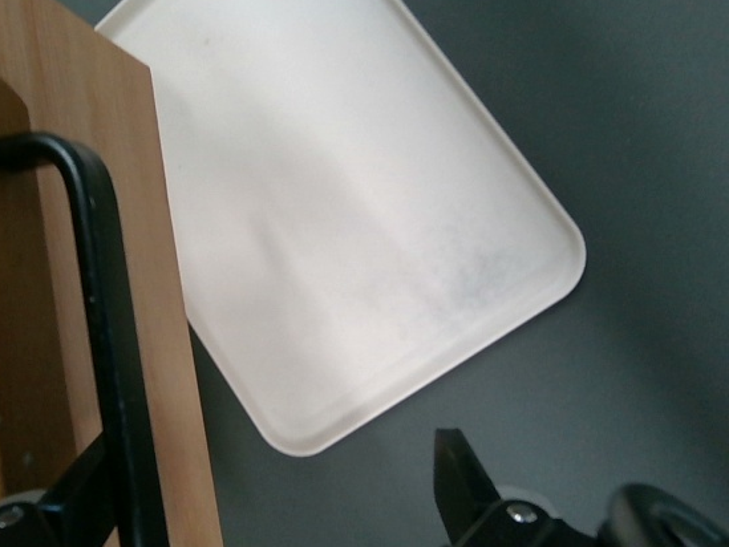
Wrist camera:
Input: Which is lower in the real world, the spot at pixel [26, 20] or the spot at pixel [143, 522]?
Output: the spot at pixel [26, 20]
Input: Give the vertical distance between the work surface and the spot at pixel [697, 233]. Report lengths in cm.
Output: 0.0 centimeters
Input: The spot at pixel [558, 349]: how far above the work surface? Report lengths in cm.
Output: 0.0 centimeters
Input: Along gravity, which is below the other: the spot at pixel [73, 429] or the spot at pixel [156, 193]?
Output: the spot at pixel [156, 193]
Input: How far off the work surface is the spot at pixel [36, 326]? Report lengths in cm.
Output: 25.3 centimeters
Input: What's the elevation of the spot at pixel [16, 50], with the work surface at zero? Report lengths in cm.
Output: 23.9 centimeters
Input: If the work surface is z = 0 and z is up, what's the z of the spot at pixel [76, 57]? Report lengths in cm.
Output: 20.8 centimeters
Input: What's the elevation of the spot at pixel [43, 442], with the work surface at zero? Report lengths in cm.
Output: 26.0 centimeters
